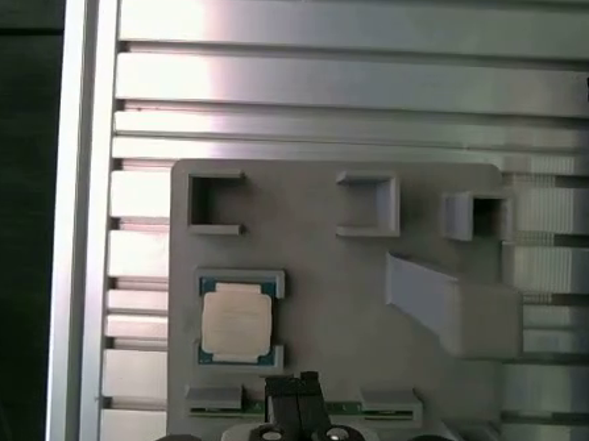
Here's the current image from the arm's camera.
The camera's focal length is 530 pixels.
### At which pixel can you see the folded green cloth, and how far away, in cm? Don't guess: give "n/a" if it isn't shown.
n/a

### please estimate depth for the spot at pixel (189, 219)
~30.4 centimetres.

### Camera-to-spot at pixel (78, 30) range?
~33.8 centimetres.

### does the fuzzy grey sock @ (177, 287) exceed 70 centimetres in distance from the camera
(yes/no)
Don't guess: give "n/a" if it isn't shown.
n/a

### Locate the tray and estimate the distance from the camera (cm). Don't guess: give "n/a" if it isn't shown.
(344, 294), 34.8 centimetres

